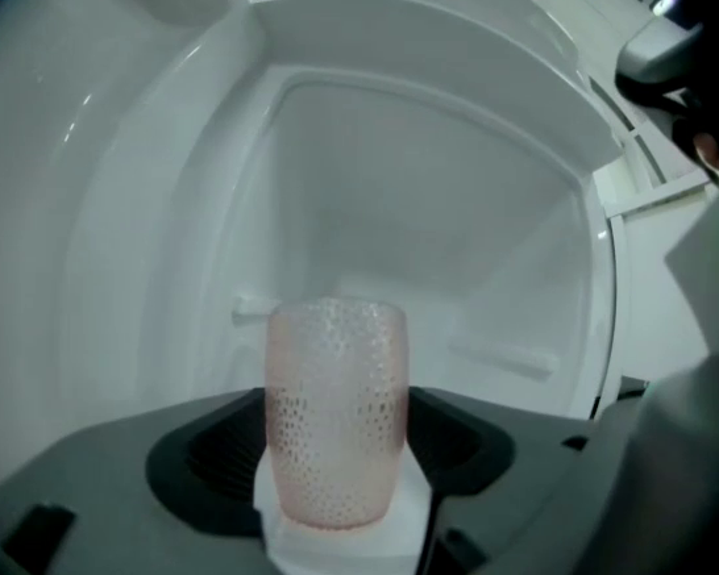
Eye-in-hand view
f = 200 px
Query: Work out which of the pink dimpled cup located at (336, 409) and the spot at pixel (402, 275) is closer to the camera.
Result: the pink dimpled cup located at (336, 409)
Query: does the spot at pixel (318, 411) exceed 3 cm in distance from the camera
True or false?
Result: true
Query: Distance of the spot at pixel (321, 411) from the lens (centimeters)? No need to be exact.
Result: 7 cm
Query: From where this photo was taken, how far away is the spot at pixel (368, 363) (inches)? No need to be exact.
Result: 3 in
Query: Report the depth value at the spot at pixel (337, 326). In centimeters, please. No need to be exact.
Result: 7 cm
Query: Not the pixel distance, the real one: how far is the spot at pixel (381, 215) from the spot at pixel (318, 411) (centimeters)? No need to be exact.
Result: 23 cm
